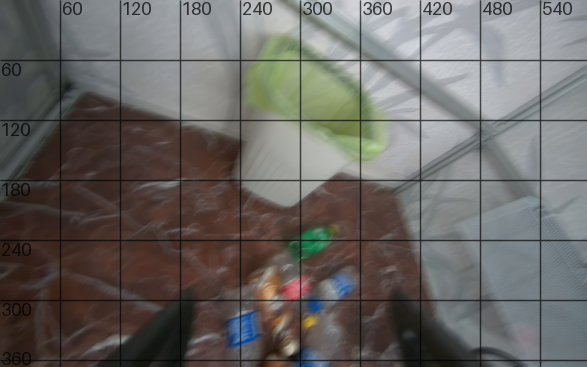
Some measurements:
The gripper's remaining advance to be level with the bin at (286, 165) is 33.5 cm.
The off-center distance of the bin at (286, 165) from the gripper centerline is 0.8 cm left.
